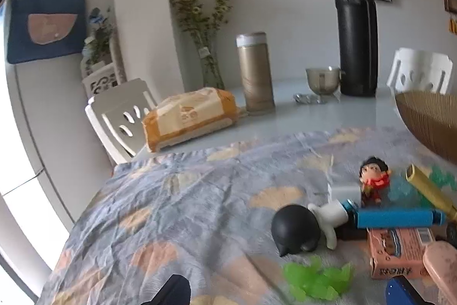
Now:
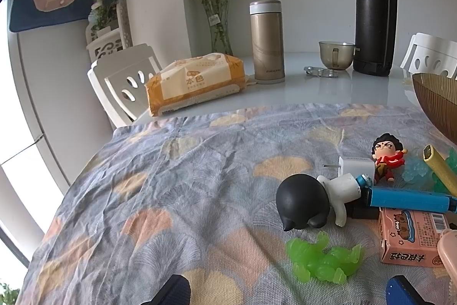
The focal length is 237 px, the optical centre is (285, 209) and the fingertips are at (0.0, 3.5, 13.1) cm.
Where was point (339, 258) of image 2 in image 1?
[331, 278]
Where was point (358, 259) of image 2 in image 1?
[349, 277]
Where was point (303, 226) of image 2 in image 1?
[297, 251]
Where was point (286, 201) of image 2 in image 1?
[280, 229]
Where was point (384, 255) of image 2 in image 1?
[373, 272]
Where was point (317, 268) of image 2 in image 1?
[311, 288]
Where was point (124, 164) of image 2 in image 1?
[127, 200]
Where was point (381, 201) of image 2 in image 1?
[368, 222]
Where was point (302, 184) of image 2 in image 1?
[294, 213]
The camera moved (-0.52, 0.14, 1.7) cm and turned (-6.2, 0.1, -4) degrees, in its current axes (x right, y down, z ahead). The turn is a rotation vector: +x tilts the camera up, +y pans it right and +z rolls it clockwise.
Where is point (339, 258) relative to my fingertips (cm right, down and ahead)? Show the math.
Same point in image 1: (331, 278)
Lens distortion: small
With the camera's turn undone = (331, 278) rotated by (6.2, -0.1, 4) degrees = (325, 254)
Parallax in x = 325 - 339 = -14 px
Pixels from centre = 325 - 285 = 40 px
Depth = (focal length * move right - pixels from centre * move ahead) / parallax = (237 * (-0.52) - 40 * 1.7) / (-14) = (-123.24 - 68) / (-14) = -191.24 / (-14) = 13.7 cm
Right of the camera = (x - centre x) * depth / focal length = (339 - 285) * 13.7 / 237 = 3.1 cm
Down from the camera = (y - centre y) * depth / focal length = (258 - 209) * 13.7 / 237 = 2.8 cm
From the fingertips = (right, down, depth) - fingertips = (3.1, 2.8, 13.7) - (0.0, 3.5, 13.1) = (3.1, -0.7, 0.6) cm
Between the fingers? maybe
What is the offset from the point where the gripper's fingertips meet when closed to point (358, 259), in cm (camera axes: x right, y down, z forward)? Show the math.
Same point in image 1: (349, 277)
Lens distortion: small
With the camera's turn undone = (349, 277) rotated by (6.2, -0.1, 4) degrees = (343, 254)
Parallax in x = 343 - 358 = -15 px
Pixels from centre = 343 - 285 = 58 px
Depth = (focal length * move right - pixels from centre * move ahead) / parallax = (237 * (-0.52) - 58 * 1.7) / (-15) = (-123.24 - 98.6) / (-15) = -221.84 / (-15) = 14.8 cm
Right of the camera: about 4.8 cm
Down from the camera: about 3.3 cm
From the fingertips = (right, down, depth) - fingertips = (4.8, 3.3, 14.8) - (0.0, 3.5, 13.1) = (4.8, -0.2, 1.7) cm
Between the fingers? no
